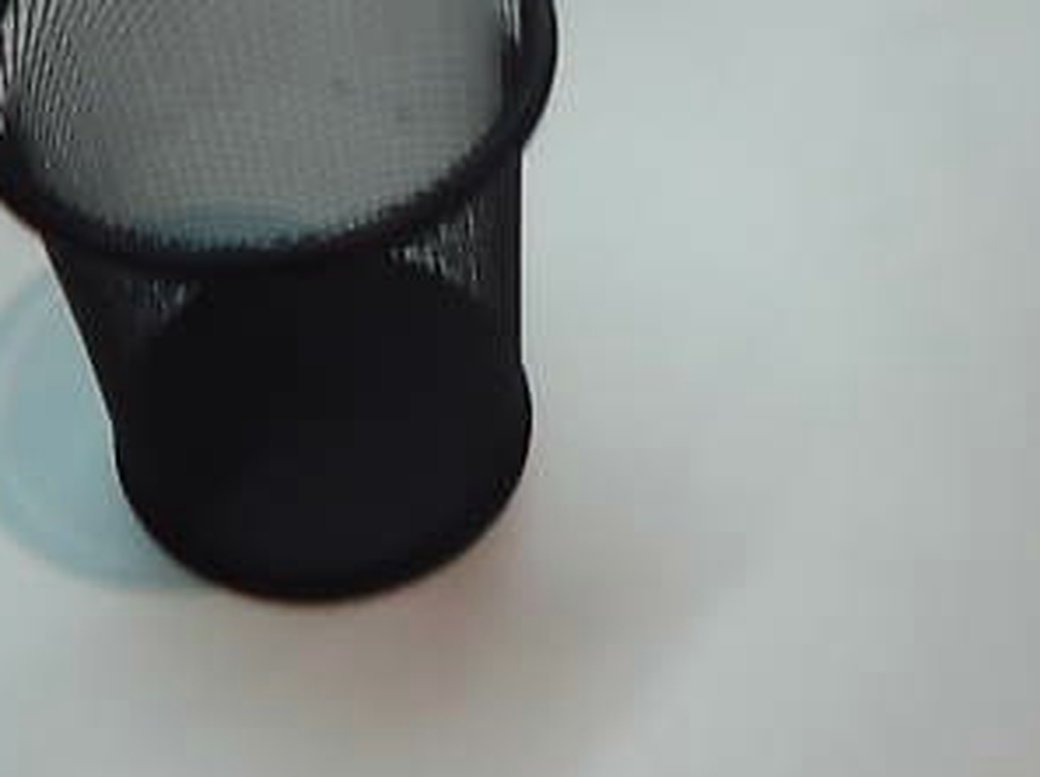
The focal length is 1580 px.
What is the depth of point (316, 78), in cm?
28.6
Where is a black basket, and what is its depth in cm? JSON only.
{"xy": [250, 82], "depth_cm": 28.6}
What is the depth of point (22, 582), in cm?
30.4
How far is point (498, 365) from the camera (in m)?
0.310
